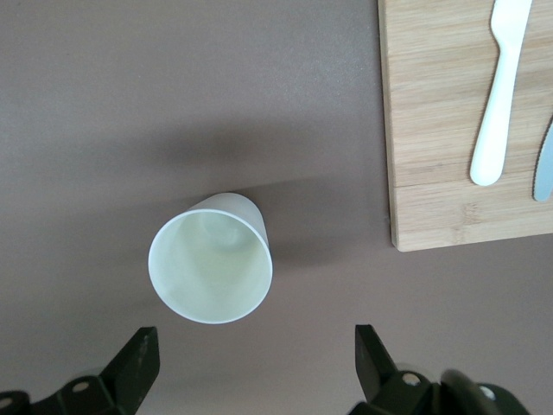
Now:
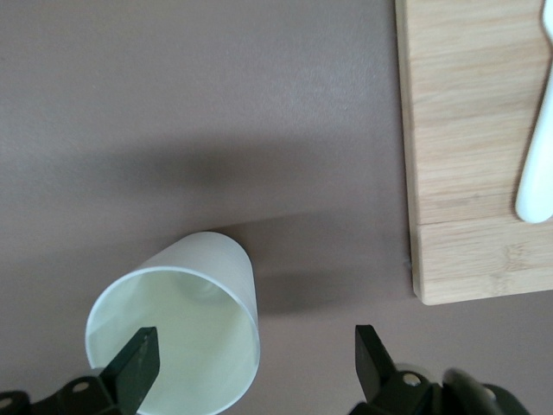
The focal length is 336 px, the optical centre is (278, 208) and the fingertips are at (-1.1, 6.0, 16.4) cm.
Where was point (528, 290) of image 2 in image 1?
[480, 239]
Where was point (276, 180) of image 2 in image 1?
[283, 152]
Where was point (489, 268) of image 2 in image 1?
[450, 222]
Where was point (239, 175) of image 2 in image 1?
[254, 149]
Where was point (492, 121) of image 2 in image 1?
[452, 105]
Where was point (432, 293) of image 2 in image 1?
[405, 242]
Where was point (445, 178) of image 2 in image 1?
[415, 150]
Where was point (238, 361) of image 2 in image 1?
[255, 285]
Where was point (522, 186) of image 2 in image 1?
[474, 156]
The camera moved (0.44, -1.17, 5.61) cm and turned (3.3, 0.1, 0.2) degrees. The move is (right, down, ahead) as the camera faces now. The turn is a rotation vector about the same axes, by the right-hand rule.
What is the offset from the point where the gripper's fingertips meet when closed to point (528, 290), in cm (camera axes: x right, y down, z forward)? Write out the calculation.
In image 1: (480, 239)
Lens distortion: small
Without the rotation = (480, 239) rotated by (-3.3, -0.1, -0.2) degrees = (481, 258)
Shift in x = 481 − 528 = -47 px
Pixels from centre = 481 − 278 = 203 px
Depth = (focal length × move right − pixels from centre × move ahead) / shift = (336 × 0.44 − 203 × 5.61) / (-47) = (147.84 − 1138.83) / (-47) = -990.99 / (-47) = 21.1 cm
Right of the camera ≈ 15.9 cm
Down from the camera ≈ 5.2 cm
Offset = (right, down, depth) − fingertips = (15.9, 5.2, 21.1) − (-1.1, 6.0, 16.4) = (17.0, -0.8, 4.7) cm
Between the fingers? no
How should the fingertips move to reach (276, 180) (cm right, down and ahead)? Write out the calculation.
In image 1: (283, 152)
Lens distortion: small
Without the rotation = (283, 152) rotated by (-3.3, -0.1, -0.2) degrees = (282, 172)
Shift in y = 172 − 180 = -8 px, too small to triangulate
Depth by eye ≈ 20.7 cm
Right of the camera = (x − centre x) × depth / focal length = (276 − 278) × 20.7 / 336 = -0.1 cm
Down from the camera = (y − centre y) × depth / focal length = (180 − 208) × 20.7 / 336 = -1.7 cm
Offset = (right, down, depth) − fingertips = (-0.1, -1.7, 20.7) − (-1.1, 6.0, 16.4) = (1.0, -7.7, 4.3) cm
Between the fingers? no
